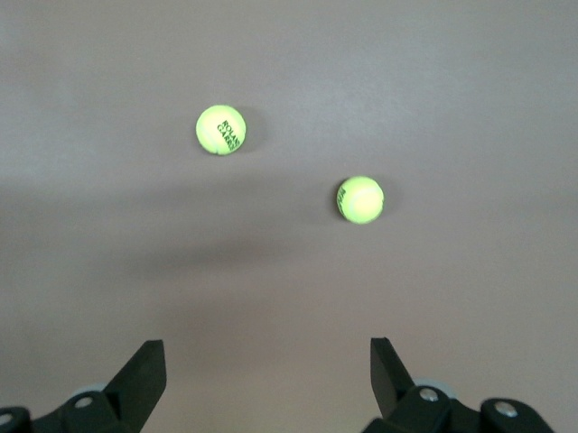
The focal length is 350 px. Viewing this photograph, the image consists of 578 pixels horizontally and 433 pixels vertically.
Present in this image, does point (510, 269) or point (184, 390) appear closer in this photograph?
point (510, 269)

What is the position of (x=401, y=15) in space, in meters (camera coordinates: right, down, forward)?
(0.157, -0.288, 0.493)

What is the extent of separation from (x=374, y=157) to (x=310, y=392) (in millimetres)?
433

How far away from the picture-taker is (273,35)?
49.9cm

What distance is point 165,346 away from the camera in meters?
0.61

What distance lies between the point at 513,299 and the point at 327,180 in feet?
1.25

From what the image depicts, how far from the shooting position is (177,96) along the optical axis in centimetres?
51.9

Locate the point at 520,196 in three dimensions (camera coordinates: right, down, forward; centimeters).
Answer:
(36.4, -3.4, 55.0)

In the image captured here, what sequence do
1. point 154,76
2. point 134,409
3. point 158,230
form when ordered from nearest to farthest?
1. point 134,409
2. point 154,76
3. point 158,230

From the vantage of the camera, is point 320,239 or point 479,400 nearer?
point 320,239

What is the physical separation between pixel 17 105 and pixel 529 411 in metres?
0.68

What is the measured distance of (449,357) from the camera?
61.5cm

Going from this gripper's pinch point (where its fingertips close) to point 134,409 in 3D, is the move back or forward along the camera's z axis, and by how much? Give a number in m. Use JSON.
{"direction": "back", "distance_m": 0.044}

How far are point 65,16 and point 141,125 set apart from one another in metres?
0.18

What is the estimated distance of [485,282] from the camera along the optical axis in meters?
0.58

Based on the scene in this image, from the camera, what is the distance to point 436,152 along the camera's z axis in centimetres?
53.5

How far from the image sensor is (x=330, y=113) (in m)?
0.52

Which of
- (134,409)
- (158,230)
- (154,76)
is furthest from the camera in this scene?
(158,230)

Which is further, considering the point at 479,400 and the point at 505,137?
the point at 479,400

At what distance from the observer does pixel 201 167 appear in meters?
0.54

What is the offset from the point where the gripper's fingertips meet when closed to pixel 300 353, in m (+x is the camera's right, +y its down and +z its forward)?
(0.027, 0.179, 0.451)

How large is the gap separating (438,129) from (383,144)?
0.09 metres

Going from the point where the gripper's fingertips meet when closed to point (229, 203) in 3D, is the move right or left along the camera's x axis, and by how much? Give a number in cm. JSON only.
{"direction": "left", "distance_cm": 8.7}

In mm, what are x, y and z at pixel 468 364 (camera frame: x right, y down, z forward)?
(316, 263, 618)

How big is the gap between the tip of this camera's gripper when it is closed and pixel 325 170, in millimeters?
407

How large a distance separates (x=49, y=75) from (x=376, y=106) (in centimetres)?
48.8

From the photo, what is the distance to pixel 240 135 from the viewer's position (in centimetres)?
48.9
